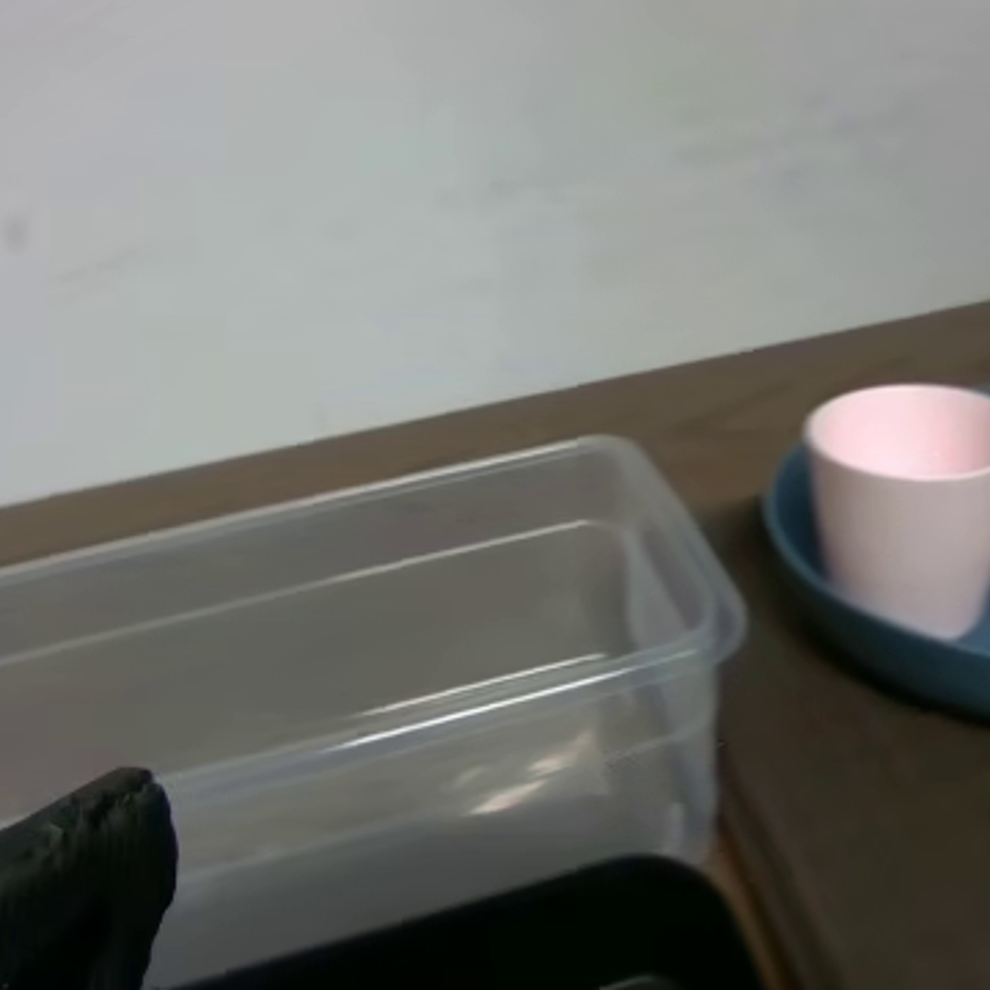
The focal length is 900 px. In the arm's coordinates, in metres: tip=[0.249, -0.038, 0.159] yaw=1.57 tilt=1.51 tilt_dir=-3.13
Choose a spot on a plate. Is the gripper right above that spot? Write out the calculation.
Plate: pixel (977, 661)
Going straight down, the gripper lands: below the picture
Gap right in the picture ≈ 0.113 m
Gap up in the picture ≈ 0.156 m
Picture right, in the arm's axes = (cos(yaw), sin(yaw)) = (cos(1.57), sin(1.57)) = (0.001, 1.000)
Picture up, in the arm's axes = (-sin(yaw), cos(yaw)) = (-1.000, 0.001)
Move = gap right × picture right + gap up × picture up = 0.113 × (0.001, 1.000) + 0.156 × (-1.000, 0.001) = (-0.156, 0.113) m
Target = tip + move = (0.249, -0.038) + (-0.156, 0.113) = (0.093, 0.075) m
Length of the move = √((-0.156)² + 0.113²) = 0.193 m
Lined up (within 0.02 m)? 0.193 ≥ 0.02, so no
